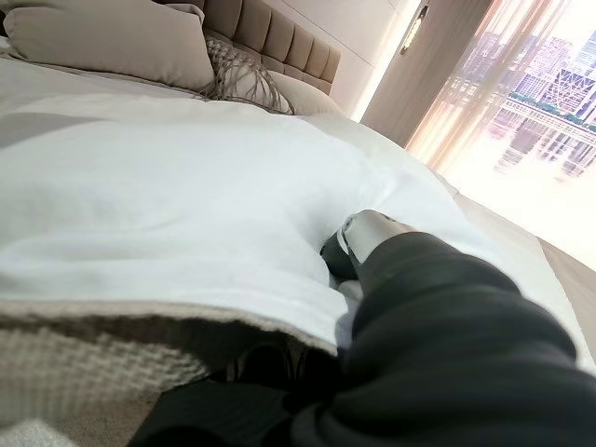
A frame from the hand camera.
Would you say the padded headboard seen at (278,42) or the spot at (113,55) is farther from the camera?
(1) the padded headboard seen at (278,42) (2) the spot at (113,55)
(1) the padded headboard seen at (278,42)
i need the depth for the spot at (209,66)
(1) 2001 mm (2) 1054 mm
(2) 1054 mm
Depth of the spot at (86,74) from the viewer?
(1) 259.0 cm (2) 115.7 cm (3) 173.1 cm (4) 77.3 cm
(4) 77.3 cm
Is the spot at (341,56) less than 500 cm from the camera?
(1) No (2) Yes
(2) Yes
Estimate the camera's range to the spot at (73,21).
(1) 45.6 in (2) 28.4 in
(2) 28.4 in
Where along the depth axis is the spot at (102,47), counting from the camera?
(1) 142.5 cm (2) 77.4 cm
(2) 77.4 cm
